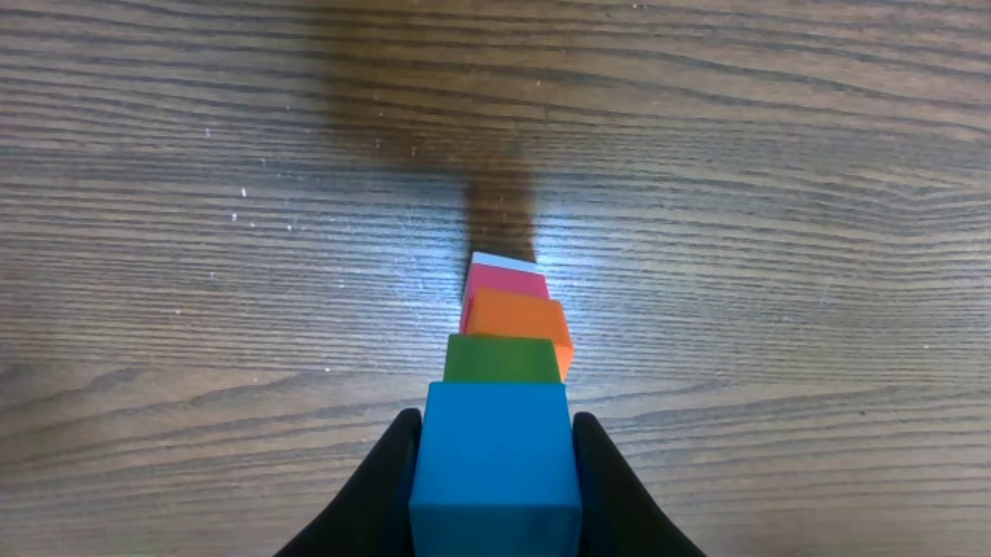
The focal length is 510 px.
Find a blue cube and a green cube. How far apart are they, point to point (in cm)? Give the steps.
Blue cube: at (497, 495), depth ≈ 7.6 cm
Green cube: at (486, 358), depth ≈ 11.0 cm
Difference across the image ≈ 1.6 cm
Depth difference = 11.0 - 7.6 = 3.4 cm
Distance = sqrt(difference across the image^2 + depth difference^2) = sqrt(1.6^2 + 3.4^2) = 3.8 cm
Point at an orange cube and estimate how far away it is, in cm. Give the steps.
Position in the image: (511, 314)
Edges: (474, 299), (572, 346)
Size in the image = sqrt((572 - 474)^2 + (346 - 299)^2) = 109 px
Physical size ≈ 2.9 cm
Distance from the camera = focal length * physical size / size in the image = 510 * 2.9 / 109 = 13.6 cm
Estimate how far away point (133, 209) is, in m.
0.190
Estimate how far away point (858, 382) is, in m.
0.228
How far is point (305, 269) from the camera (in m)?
0.201
